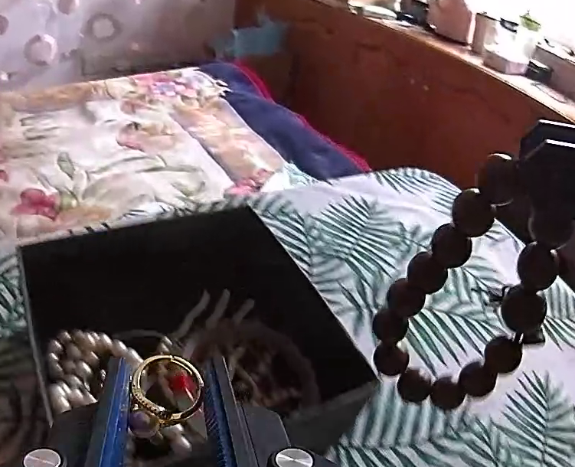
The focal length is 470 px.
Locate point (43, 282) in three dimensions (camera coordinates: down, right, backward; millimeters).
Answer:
(24, -119, -207)

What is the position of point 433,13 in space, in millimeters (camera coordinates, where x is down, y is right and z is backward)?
(-803, 587, -1571)

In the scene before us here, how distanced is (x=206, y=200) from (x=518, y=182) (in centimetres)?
77.2

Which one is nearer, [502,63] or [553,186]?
[553,186]

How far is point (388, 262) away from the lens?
0.343m

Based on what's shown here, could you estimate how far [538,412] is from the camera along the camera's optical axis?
258mm

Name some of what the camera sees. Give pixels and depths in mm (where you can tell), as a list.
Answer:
- gold ring [161, 384]
- black box [207, 285]: 261 mm
- dark bead bracelet [460, 285]

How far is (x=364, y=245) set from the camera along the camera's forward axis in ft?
1.161

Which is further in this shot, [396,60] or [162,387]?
[396,60]

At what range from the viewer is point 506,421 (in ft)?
0.815

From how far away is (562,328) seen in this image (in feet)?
1.077

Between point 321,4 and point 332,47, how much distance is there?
181 millimetres

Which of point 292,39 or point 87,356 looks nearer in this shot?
point 87,356

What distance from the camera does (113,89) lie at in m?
1.215

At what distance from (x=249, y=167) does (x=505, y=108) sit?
0.793 metres

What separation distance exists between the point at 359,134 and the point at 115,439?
1.718 metres

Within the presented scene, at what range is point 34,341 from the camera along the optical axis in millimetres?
163

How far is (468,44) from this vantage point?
1.506 m
